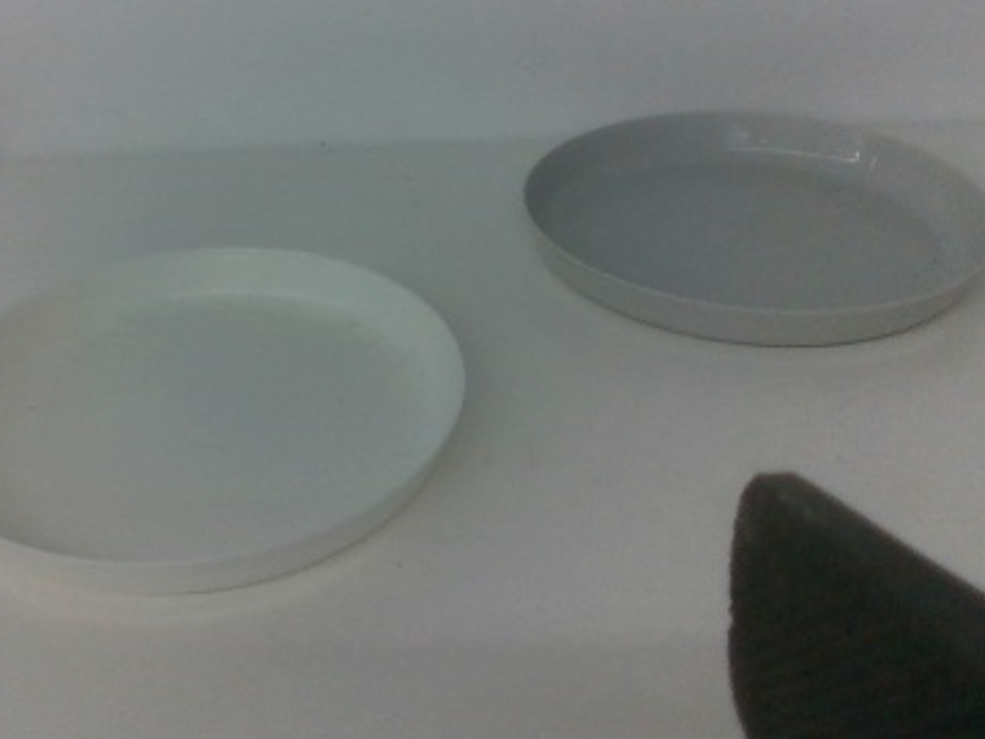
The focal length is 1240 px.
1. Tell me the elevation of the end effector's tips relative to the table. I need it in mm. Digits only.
171
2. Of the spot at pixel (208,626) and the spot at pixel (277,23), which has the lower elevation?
spot at pixel (208,626)
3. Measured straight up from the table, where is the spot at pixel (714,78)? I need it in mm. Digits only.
23
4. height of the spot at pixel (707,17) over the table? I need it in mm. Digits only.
55
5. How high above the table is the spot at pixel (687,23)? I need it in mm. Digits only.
52
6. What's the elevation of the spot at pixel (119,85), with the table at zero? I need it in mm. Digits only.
33
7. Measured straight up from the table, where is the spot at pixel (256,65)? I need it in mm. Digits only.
41
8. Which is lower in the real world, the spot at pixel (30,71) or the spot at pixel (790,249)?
spot at pixel (790,249)
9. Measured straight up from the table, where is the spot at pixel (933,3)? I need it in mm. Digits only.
57
